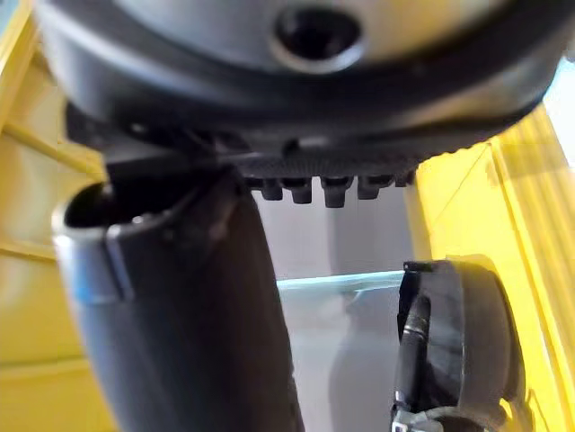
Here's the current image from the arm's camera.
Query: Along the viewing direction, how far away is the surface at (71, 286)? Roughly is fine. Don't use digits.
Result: Five centimetres.
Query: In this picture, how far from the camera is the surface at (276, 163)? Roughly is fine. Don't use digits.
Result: Seven centimetres.
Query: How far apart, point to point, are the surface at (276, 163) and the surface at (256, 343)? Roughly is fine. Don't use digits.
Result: Four centimetres.
